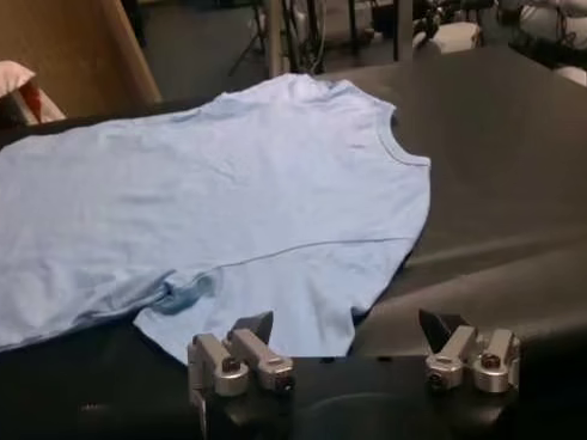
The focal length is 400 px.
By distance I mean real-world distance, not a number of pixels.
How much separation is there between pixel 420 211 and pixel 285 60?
2.480 metres

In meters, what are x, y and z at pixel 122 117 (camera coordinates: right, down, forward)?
(-0.269, -0.161, 0.648)

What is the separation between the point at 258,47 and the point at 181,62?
30.53 inches

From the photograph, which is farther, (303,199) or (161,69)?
(161,69)

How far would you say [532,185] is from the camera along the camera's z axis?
1.235 feet

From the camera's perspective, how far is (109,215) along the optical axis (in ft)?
1.407

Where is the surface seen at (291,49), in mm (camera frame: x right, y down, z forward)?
(-10, -977, 2280)

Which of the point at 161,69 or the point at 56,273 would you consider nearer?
the point at 56,273

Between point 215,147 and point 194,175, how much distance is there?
6.5 cm

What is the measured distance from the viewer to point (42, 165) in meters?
0.539

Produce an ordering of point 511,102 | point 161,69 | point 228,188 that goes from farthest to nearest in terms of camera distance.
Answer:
point 161,69, point 511,102, point 228,188

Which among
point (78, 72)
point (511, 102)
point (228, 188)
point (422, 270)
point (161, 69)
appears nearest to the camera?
point (422, 270)

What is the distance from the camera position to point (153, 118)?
623mm

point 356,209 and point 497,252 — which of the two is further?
point 356,209

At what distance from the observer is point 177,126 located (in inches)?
23.25

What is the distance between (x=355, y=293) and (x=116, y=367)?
17.7 centimetres

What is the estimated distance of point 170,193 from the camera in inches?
17.64

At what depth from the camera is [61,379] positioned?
0.281m

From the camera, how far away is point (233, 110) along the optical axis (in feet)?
2.006

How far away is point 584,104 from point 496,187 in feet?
0.822

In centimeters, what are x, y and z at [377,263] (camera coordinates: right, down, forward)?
(6.9, 3.6, 31.7)

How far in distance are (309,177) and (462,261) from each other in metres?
0.192

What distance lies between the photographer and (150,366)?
0.912ft
